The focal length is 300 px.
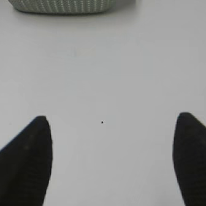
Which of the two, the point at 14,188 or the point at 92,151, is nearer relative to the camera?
the point at 14,188

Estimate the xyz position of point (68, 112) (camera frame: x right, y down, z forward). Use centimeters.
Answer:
(-4.3, 1.2, 39.0)

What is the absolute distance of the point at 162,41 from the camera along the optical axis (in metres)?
0.450

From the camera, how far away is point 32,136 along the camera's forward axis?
0.328 ft

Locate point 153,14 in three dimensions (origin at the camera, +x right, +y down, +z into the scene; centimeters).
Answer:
(8.4, -14.6, 48.4)

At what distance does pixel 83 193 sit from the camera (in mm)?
336

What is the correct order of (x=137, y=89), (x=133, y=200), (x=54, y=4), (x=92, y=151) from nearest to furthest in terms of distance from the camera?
(x=133, y=200)
(x=92, y=151)
(x=137, y=89)
(x=54, y=4)

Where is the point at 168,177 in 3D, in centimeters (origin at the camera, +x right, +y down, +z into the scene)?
(7.3, 8.2, 34.0)

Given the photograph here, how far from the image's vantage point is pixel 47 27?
0.478 metres

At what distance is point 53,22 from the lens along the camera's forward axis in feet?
1.584

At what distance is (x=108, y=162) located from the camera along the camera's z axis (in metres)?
0.352

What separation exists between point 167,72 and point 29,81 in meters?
0.192

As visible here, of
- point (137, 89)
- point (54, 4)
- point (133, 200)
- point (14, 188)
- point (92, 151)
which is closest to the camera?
point (14, 188)

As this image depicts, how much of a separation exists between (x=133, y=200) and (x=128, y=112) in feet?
0.348

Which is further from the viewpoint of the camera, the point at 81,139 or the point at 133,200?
the point at 81,139

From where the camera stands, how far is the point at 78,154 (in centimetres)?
35.9

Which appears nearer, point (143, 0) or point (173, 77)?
point (173, 77)

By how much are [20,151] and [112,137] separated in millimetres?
280

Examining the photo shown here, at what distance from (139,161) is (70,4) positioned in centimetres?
26.7

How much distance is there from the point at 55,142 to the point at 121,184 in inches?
3.62

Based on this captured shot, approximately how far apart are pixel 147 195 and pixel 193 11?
0.309 m

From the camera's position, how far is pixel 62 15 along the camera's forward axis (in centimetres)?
49.3

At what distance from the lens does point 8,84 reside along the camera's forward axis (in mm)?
419
